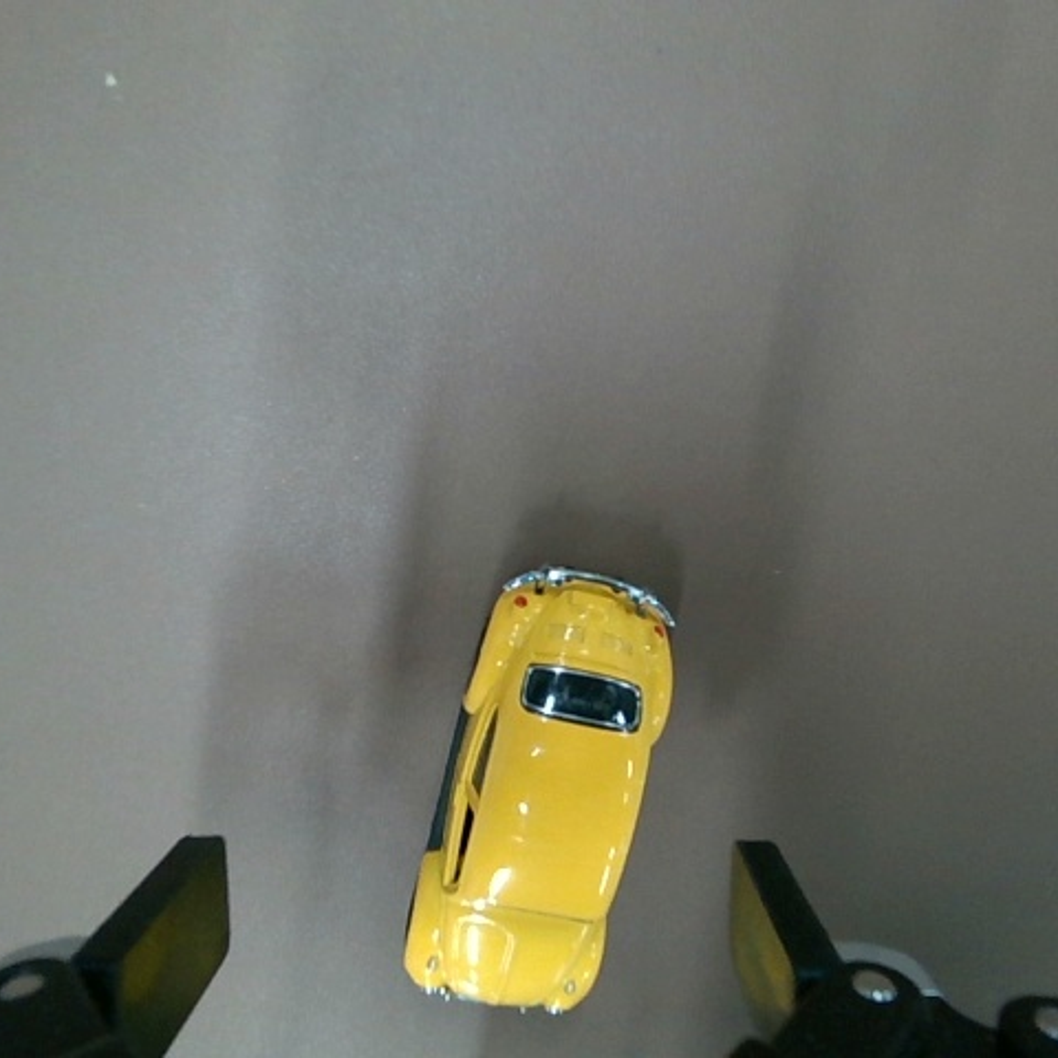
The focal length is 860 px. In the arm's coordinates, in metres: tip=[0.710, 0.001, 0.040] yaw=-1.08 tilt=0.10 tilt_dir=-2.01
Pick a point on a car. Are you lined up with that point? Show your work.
Car: at (543, 821)
Going straight down, the gripper lands at: (482, 813)
Gap right in the image ≈ 0.013 m
Gap up in the image ≈ 0.000 m
Image right, in the arm's axes = (cos(yaw), sin(yaw)) = (cos(-1.08), sin(-1.08)) = (0.471, -0.882)
Image up, in the arm's axes = (-sin(yaw), cos(yaw)) = (0.882, 0.471)
Move = gap right · image right + gap up · image up = 0.013 · (0.471, -0.882) + 0.000 · (0.882, 0.471) = (0.006, -0.011) m
Goal = tip + move = (0.710, 0.001) + (0.006, -0.011) = (0.716, -0.010) m
Distance to move = √(0.006² + (-0.011)²) = 0.013 m
Lined up (within 0.02 m)? 0.013 < 0.02, so yes
